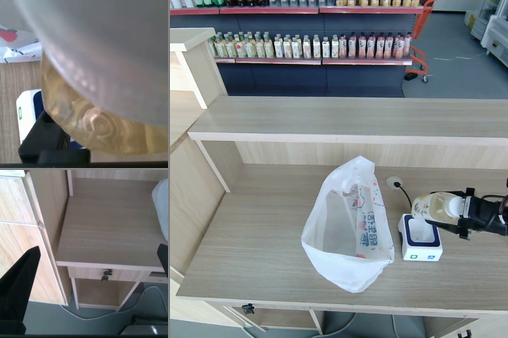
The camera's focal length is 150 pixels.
Question: I need to know which of point x=35, y=103 and point x=16, y=79 is farther from the camera.
Answer: point x=16, y=79

Question: How far into the scene is the scanner located at x=28, y=116, counting from the camera? Roughly is fine. Don't use digits.
Answer: one hundred eighty-nine millimetres

Question: Check if point x=10, y=65 is closer to camera than point x=6, y=147.
Answer: nope

Question: How far back from the lens is point x=12, y=70? Roughly is fine. Don't use digits.
Answer: two hundred fifty-three millimetres

